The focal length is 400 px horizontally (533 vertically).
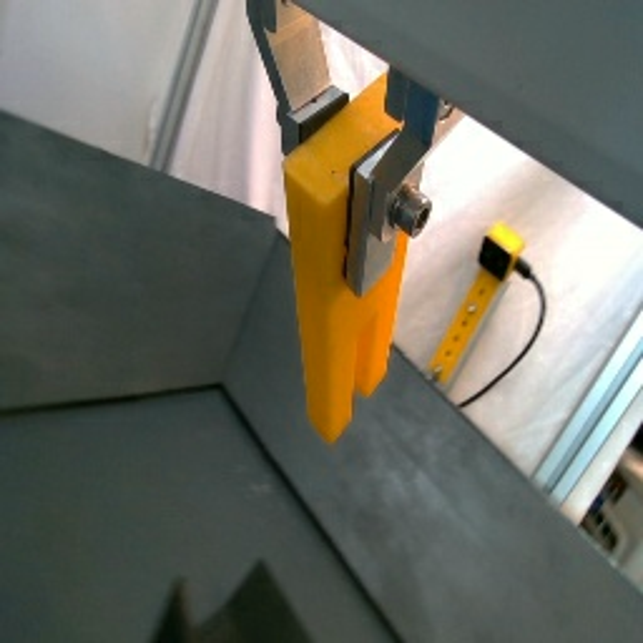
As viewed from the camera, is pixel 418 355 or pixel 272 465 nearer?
pixel 272 465

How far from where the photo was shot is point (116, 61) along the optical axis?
2.787ft

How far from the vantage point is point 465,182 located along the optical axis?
578mm

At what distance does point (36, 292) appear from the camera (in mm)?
365

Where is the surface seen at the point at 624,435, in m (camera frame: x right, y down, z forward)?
(0.382, 0.103, 0.479)

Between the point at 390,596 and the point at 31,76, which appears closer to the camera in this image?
the point at 390,596

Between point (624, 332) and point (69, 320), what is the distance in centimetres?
63.3

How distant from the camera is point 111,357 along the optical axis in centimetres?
41.7

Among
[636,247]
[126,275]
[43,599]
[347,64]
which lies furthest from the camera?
[347,64]

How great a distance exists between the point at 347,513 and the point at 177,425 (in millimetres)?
210

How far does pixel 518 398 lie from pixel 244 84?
0.713 metres

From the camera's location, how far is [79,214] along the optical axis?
40.3cm

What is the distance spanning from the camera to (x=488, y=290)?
0.534 metres

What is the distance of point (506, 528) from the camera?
16.99 inches

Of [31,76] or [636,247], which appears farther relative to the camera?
[31,76]

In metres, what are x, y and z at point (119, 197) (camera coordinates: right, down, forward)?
(-0.220, -0.107, 0.441)

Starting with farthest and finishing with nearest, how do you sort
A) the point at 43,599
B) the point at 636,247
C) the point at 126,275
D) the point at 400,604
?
1. the point at 636,247
2. the point at 126,275
3. the point at 400,604
4. the point at 43,599

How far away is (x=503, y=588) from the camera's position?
40.6cm

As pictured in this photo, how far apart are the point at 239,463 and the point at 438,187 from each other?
1.365 feet

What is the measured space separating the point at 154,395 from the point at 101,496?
13.4cm

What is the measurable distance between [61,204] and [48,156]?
0.036 m

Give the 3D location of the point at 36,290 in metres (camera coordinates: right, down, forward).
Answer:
(-0.260, -0.024, 0.365)

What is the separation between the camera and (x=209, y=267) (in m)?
0.537
